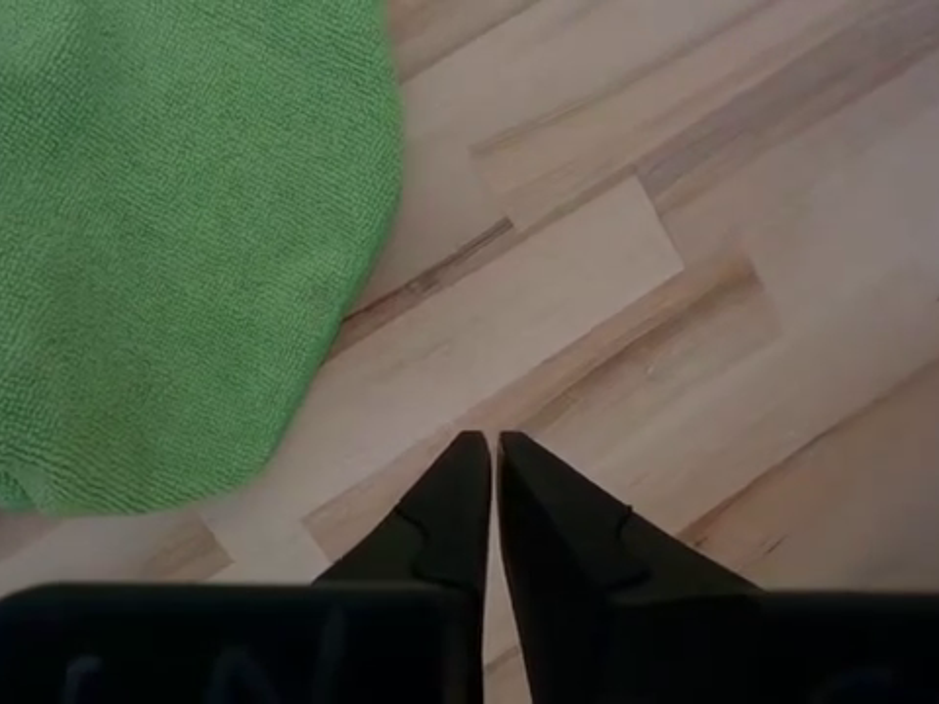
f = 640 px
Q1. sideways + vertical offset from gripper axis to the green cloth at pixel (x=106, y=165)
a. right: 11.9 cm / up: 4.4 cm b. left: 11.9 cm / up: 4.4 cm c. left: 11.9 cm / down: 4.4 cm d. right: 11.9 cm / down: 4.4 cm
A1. b

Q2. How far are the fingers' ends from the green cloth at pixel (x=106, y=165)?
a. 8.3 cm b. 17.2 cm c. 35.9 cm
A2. b

